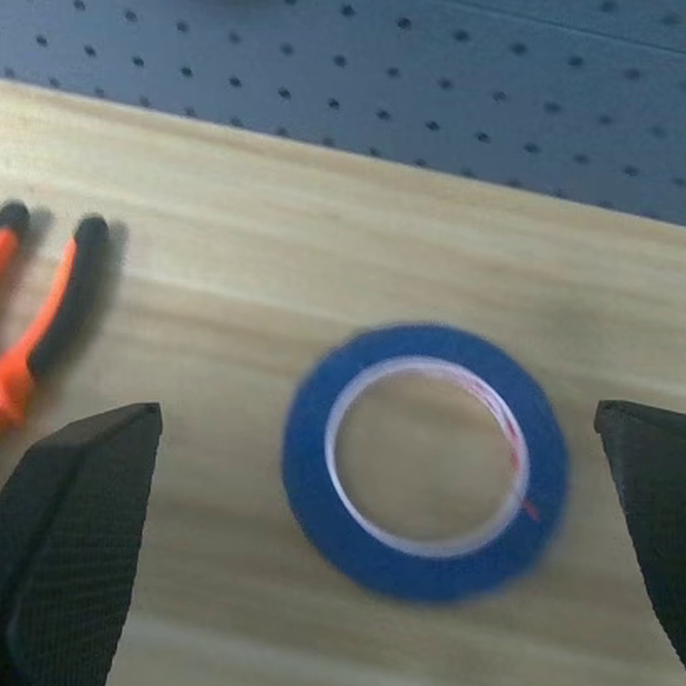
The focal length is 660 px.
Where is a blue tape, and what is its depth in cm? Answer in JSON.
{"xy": [382, 561], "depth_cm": 22.8}
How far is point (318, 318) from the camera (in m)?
0.28
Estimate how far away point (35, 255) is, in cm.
28.8
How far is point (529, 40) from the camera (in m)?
0.26
